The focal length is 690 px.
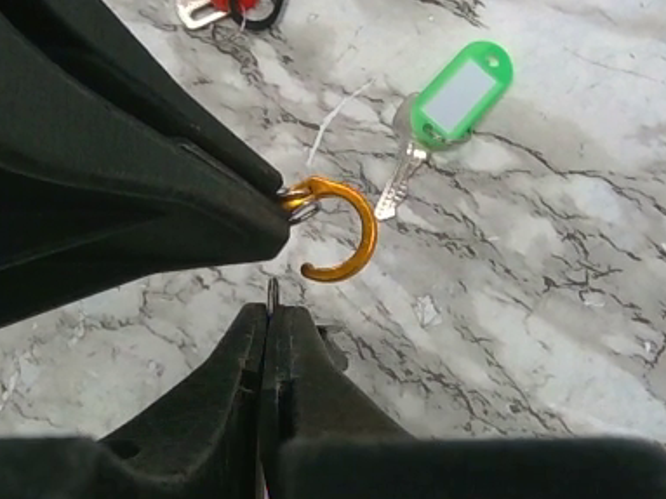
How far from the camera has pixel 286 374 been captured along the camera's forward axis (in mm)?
100

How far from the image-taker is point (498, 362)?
23.4 centimetres

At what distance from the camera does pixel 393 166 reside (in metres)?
0.258

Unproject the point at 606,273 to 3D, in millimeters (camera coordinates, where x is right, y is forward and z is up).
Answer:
(93, 238, -8)

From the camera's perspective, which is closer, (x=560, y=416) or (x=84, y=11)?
(x=84, y=11)

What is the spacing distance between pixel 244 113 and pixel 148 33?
0.061 m

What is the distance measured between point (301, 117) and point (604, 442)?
243 mm

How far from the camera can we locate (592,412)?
226 mm

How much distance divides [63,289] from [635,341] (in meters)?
0.184

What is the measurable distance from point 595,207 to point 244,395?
0.187 m

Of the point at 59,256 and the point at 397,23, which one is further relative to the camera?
the point at 397,23

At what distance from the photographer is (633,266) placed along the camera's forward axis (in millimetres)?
238

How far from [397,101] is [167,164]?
0.561ft

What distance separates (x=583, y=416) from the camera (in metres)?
0.226

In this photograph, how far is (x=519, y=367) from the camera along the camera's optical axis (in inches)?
9.18

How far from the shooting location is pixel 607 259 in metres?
0.239

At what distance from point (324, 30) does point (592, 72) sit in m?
0.105

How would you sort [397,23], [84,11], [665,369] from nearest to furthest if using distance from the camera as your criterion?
[84,11] < [665,369] < [397,23]

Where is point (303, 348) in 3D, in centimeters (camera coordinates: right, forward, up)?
(-0.5, 11.2, -1.6)

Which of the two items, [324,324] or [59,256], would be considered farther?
[324,324]

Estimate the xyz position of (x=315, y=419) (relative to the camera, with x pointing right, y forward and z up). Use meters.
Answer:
(-0.002, 0.084, -0.021)

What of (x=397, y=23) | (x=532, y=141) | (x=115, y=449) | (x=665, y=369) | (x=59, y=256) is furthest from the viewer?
(x=397, y=23)

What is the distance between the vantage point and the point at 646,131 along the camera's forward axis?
0.819 feet
